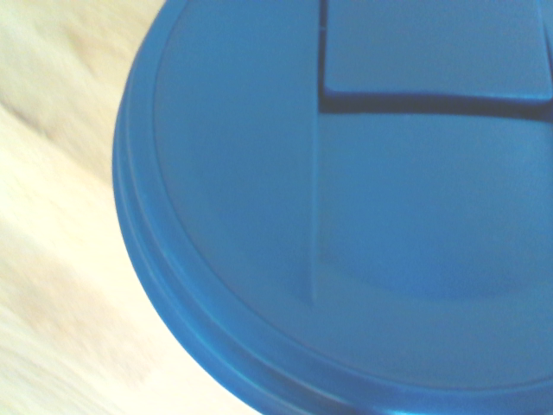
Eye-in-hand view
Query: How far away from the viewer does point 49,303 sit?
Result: 35.2 centimetres or so.
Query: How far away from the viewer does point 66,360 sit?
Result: 35.9 centimetres or so.
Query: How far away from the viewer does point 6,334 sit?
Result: 35.1 centimetres or so.
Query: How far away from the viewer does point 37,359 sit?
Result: 35.6 centimetres or so.
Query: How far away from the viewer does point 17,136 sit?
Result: 34.2 centimetres or so.
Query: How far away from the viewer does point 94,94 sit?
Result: 34.4 centimetres or so.
